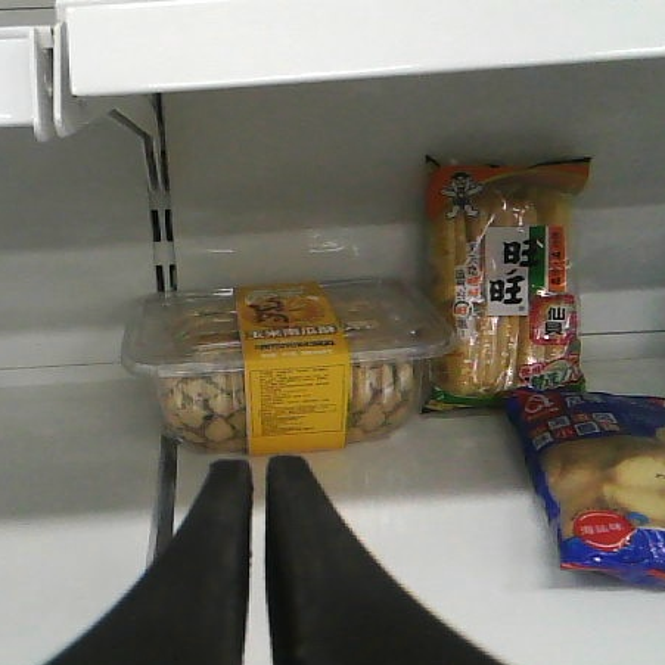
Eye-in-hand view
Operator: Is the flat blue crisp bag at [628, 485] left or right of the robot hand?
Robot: It's right for the flat blue crisp bag at [628, 485].
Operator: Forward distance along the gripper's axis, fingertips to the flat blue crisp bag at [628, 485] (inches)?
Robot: 10.4 in.
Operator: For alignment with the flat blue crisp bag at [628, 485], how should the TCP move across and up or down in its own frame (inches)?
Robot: Aligning the claw with the flat blue crisp bag at [628, 485] in the gripper frame takes 8.7 in to the right and 6.6 in down.
